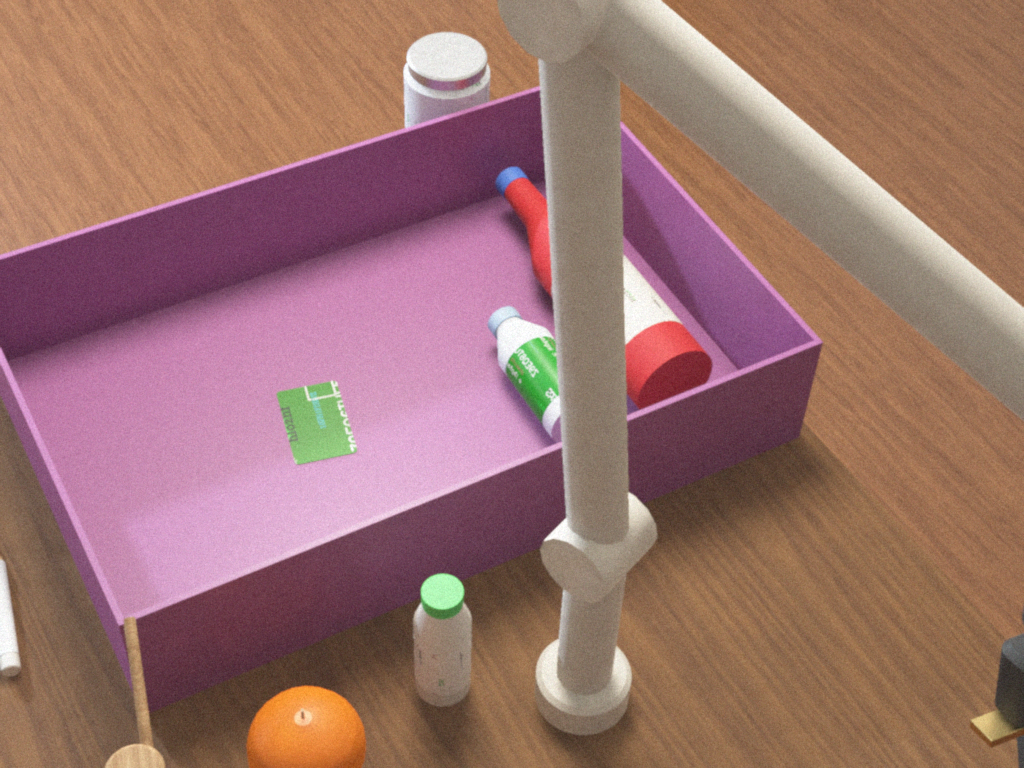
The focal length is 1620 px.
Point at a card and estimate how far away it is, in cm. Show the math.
Pixel: (316, 422)
Edges: (286, 430), (345, 414)
Size in pixels = sqrt((345 - 286)^2 + (430 - 414)^2) = 61 px
Physical size: about 5.3 cm
Distance = focal length * physical size / size in pixels = 1620 * 5.3 / 61 = 140.8 cm
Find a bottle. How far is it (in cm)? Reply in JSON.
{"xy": [529, 365], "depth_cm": 139.3}
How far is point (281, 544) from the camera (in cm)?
131.6
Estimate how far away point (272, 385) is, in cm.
143.2
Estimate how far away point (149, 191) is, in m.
2.76
